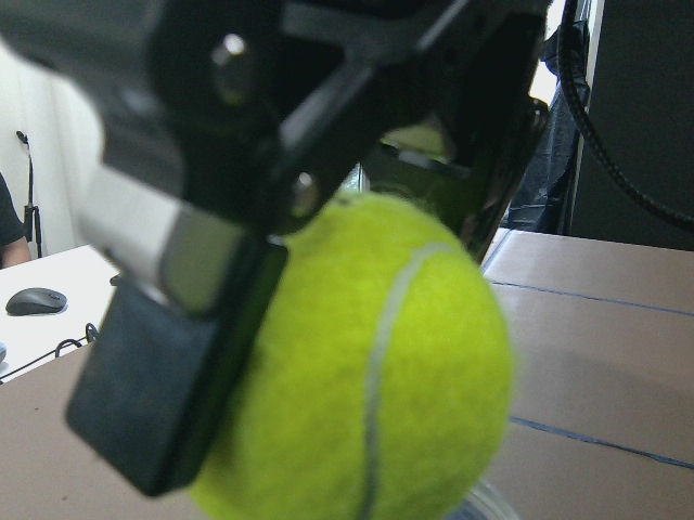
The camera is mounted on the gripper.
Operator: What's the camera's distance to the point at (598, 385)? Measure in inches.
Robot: 23.0
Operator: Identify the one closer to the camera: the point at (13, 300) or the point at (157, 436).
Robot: point at (157, 436)
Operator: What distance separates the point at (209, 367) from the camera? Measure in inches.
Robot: 4.2
